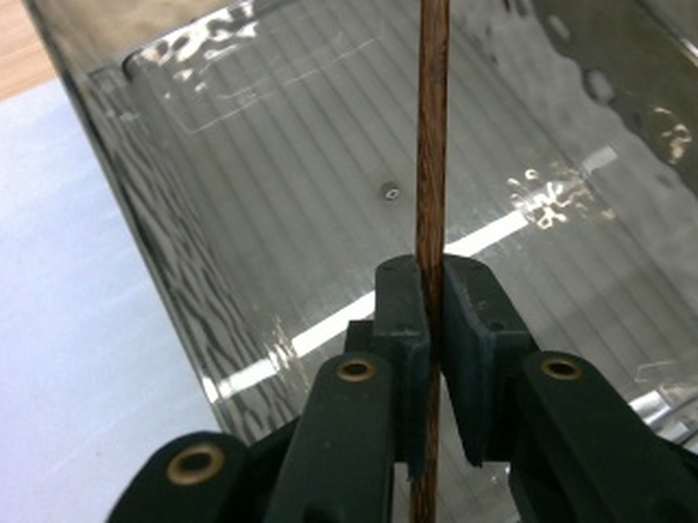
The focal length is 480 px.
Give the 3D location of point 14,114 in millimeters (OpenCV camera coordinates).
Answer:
(-154, -68, 233)

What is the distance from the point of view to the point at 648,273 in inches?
6.92

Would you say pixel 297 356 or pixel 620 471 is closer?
pixel 620 471

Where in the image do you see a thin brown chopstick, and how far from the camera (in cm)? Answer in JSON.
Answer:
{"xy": [430, 131], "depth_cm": 8.4}

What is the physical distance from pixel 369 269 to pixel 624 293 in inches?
3.94

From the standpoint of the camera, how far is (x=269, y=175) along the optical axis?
0.207 metres

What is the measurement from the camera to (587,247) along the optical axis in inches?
7.16

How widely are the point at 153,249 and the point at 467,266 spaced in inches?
3.13

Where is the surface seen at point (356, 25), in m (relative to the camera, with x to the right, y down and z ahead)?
(0.004, -0.114, 0.228)

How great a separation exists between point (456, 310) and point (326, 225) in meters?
0.120

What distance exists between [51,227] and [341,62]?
5.77 inches

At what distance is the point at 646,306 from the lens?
17.2cm

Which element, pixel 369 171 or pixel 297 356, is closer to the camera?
pixel 297 356

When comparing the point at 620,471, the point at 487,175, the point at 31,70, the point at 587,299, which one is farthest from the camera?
the point at 31,70

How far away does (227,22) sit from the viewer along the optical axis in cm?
23.6

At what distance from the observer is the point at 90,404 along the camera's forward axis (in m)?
0.186

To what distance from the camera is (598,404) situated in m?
0.058

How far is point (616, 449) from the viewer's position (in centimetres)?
5.0
